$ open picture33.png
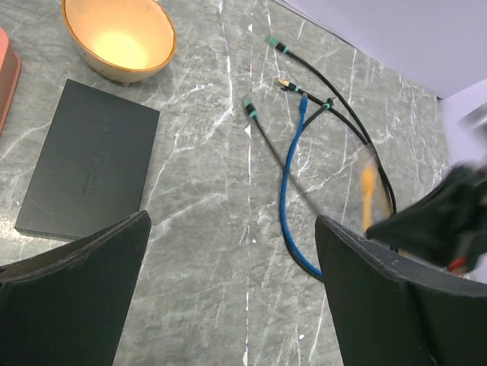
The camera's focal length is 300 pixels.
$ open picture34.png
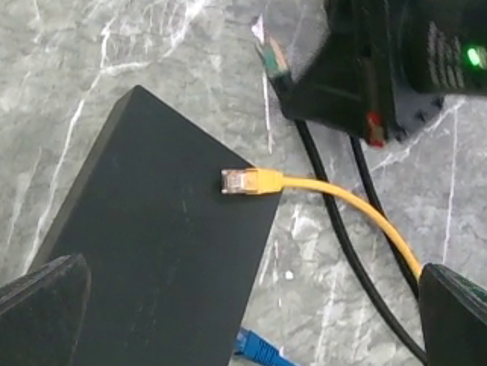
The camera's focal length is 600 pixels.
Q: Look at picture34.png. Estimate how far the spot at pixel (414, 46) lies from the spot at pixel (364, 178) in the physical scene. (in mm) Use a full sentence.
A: Between the spot at pixel (364, 178) and the spot at pixel (414, 46), the distance is 146 millimetres.
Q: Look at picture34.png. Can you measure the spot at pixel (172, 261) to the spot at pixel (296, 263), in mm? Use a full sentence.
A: Measured point to point, the spot at pixel (172, 261) and the spot at pixel (296, 263) are 103 millimetres apart.
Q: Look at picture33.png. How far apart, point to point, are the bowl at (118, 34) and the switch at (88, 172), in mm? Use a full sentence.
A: The distance separating the bowl at (118, 34) and the switch at (88, 172) is roughly 180 millimetres.
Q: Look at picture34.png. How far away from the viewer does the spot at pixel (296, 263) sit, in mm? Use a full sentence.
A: The distance from the camera to the spot at pixel (296, 263) is 358 millimetres.
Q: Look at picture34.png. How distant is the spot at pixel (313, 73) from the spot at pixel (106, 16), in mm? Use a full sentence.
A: The spot at pixel (313, 73) lies at a distance from the spot at pixel (106, 16) of about 120 millimetres.
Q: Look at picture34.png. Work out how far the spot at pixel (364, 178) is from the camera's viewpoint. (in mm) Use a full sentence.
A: Looking through the camera, the spot at pixel (364, 178) is about 410 millimetres away.
